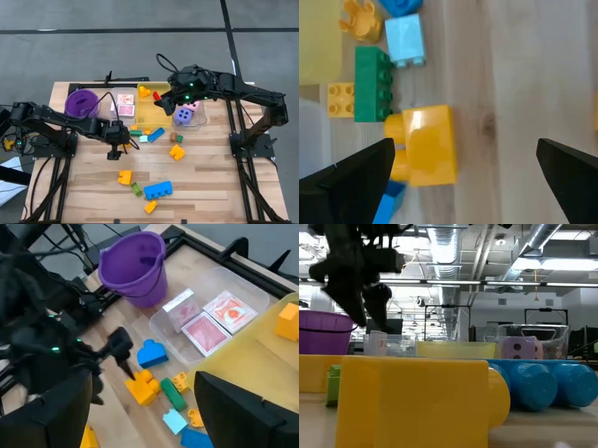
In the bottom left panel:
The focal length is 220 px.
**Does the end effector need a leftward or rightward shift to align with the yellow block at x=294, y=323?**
right

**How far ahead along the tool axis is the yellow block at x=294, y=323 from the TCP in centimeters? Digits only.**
27.0

